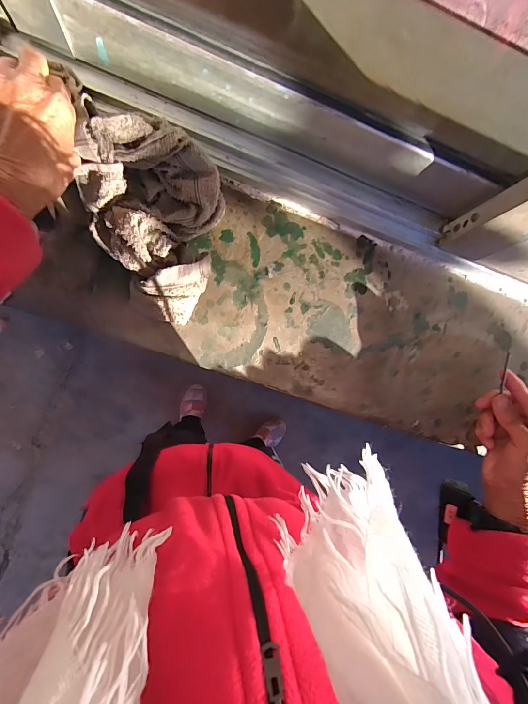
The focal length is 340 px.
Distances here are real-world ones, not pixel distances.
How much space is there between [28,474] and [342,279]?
1.33m

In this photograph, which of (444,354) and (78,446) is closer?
(444,354)

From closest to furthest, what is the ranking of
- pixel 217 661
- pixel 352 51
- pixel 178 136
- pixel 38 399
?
1. pixel 217 661
2. pixel 178 136
3. pixel 352 51
4. pixel 38 399

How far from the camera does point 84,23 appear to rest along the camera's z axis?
0.28 m

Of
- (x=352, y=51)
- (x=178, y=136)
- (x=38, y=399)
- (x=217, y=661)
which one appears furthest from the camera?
(x=38, y=399)

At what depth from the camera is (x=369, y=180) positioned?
14.10 inches

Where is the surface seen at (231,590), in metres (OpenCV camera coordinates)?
(-0.019, 0.140, 0.198)

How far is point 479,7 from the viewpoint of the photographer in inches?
16.52

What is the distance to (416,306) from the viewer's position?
40.3cm

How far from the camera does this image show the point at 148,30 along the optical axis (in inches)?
10.61

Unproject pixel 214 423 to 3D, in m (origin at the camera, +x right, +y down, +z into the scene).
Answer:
(-0.210, 0.304, 1.444)

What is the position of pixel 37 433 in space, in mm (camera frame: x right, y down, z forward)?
(-805, 288, 1204)

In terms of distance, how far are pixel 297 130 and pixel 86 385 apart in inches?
47.44

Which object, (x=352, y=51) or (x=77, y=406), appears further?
(x=77, y=406)

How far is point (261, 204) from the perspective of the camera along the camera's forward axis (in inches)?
14.78

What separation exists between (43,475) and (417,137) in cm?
144.5

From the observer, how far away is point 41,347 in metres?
1.20

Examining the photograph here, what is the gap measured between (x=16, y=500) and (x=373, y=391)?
1362 mm

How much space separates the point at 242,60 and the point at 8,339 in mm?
1250

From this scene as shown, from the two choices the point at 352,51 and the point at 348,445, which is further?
the point at 348,445

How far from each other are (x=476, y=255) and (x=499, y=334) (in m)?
0.11

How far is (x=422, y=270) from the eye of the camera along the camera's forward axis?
0.40 metres

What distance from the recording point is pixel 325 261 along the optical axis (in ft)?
1.27
